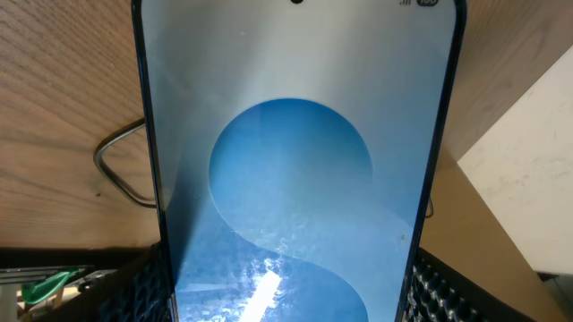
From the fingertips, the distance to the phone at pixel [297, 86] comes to 6 cm.
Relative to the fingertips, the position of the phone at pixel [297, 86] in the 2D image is higher.
